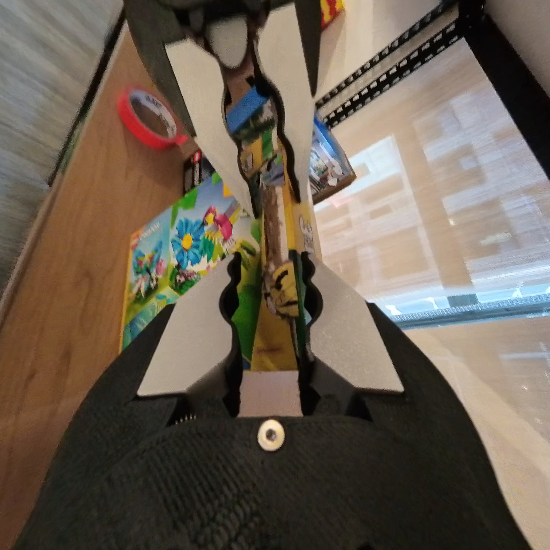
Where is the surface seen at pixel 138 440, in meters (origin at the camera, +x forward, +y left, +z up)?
(0.053, 0.031, -0.038)

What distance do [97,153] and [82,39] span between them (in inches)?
85.85

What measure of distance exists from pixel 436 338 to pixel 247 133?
1.898 ft

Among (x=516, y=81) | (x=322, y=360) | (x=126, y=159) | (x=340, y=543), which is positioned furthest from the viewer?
(x=516, y=81)

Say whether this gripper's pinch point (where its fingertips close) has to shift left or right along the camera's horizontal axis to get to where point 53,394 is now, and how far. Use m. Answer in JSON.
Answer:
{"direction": "left", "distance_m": 0.225}

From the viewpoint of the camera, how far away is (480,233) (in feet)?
1.633

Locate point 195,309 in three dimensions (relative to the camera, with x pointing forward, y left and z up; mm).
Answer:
(90, 31, -14)

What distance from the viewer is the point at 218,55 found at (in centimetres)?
14.1

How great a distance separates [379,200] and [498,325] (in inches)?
16.04

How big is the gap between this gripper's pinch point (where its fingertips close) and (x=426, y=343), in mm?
516

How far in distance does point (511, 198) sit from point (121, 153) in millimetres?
740

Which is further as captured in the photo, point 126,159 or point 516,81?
point 516,81

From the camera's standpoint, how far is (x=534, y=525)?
35.5cm

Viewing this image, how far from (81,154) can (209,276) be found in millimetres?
350

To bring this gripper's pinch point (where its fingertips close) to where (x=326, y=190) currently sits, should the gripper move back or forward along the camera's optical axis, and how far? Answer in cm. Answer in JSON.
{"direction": "forward", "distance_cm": 45.5}

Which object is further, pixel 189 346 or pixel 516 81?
pixel 516 81

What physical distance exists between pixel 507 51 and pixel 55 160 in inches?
75.68

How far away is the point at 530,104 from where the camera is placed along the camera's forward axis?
1.610ft

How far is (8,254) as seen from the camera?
105.4 centimetres

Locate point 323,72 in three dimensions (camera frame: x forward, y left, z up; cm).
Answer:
(99.6, -20.8, 87.3)

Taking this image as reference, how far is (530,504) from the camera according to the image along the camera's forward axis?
363mm

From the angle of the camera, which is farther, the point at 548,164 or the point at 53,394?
the point at 548,164

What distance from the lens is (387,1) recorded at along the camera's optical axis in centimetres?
86.3

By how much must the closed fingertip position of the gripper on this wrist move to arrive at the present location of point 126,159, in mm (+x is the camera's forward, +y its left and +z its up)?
(210, 233, 168)

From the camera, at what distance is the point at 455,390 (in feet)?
1.498

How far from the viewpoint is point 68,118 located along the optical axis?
1394 millimetres

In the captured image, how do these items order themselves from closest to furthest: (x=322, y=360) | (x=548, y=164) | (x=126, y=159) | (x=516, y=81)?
(x=322, y=360) → (x=126, y=159) → (x=548, y=164) → (x=516, y=81)
